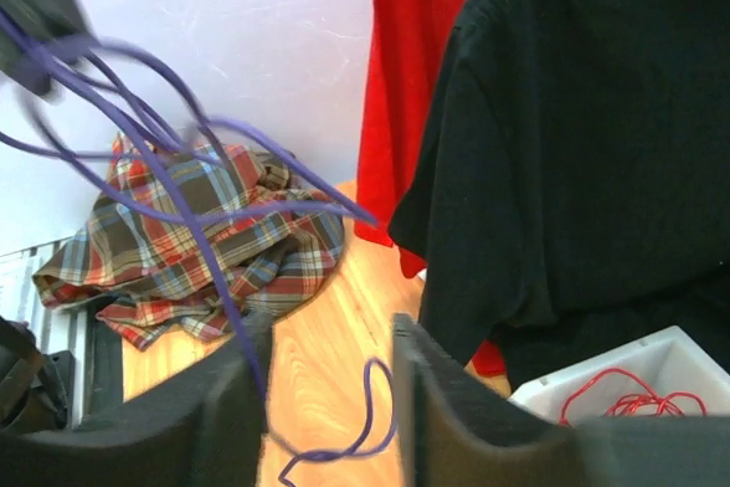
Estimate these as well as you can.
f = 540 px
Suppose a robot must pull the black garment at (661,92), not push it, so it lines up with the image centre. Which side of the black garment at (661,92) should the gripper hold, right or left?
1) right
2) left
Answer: 2
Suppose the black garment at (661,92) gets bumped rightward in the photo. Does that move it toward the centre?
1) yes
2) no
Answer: 2
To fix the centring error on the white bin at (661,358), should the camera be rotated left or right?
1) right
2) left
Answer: 1
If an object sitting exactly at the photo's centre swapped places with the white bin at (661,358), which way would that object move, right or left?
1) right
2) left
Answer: 1
